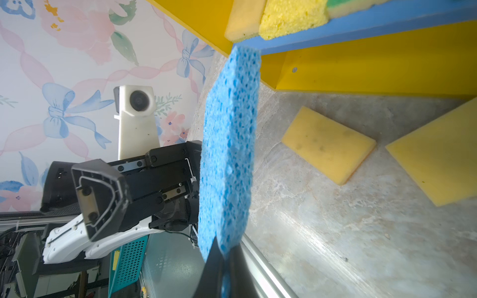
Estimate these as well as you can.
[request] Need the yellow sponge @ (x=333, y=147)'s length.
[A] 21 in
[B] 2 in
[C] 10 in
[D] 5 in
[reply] D
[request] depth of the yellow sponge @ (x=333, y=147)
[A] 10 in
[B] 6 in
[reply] A
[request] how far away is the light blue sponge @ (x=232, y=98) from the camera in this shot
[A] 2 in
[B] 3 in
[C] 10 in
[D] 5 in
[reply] B
